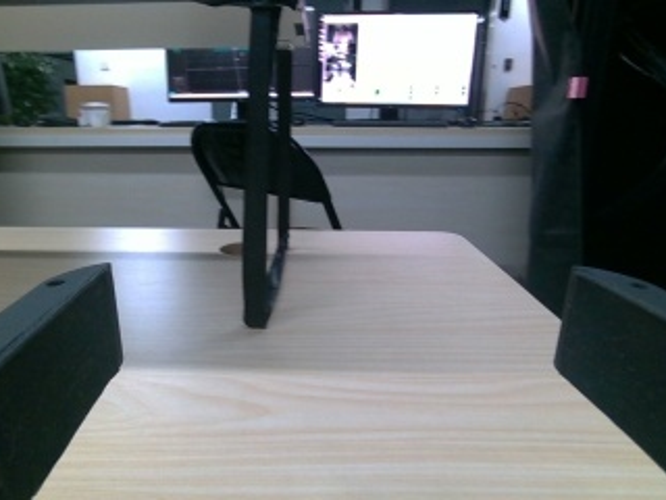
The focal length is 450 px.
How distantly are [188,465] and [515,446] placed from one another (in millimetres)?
151

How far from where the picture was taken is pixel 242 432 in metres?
0.22

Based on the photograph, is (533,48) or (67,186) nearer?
(533,48)

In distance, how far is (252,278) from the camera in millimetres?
304

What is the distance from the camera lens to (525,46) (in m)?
3.88

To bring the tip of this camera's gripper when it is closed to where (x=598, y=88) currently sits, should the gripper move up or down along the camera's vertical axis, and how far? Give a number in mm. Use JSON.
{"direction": "up", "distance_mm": 416}

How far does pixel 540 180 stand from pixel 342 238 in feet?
3.13

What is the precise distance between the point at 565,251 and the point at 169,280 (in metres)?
1.18

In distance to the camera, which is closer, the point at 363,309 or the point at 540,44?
the point at 363,309

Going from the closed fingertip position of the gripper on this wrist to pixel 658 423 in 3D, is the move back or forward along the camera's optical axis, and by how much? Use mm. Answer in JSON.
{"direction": "back", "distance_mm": 37}

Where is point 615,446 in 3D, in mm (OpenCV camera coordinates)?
(131, 92, 221)

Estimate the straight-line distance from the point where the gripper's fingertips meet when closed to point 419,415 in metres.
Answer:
0.15

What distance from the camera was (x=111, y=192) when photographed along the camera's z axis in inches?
62.67

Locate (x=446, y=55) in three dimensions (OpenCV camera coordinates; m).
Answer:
(0.423, -0.733, 1.740)

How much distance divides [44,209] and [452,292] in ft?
5.56

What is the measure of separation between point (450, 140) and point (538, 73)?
0.33m

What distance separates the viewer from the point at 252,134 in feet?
0.91

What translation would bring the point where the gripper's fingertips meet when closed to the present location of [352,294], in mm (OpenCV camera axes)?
(16, 31, 271)

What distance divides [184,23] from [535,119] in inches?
46.79

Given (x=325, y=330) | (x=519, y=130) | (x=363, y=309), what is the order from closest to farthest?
(x=325, y=330) → (x=363, y=309) → (x=519, y=130)

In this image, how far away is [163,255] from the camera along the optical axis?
0.47m

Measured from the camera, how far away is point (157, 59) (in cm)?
398.2

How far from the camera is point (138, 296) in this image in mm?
370

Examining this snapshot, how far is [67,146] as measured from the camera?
5.038 ft

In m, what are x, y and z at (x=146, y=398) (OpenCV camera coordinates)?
(-0.102, 0.081, 0.240)

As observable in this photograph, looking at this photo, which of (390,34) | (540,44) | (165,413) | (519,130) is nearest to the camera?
(165,413)

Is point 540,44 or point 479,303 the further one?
point 540,44
